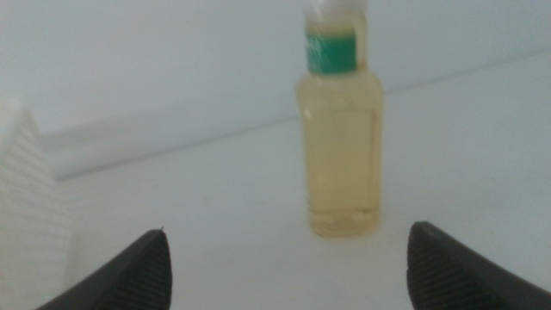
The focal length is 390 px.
The yellow-liquid bottle at (339, 147) lies ahead of the gripper tips, along the gripper axis, by 7 in.
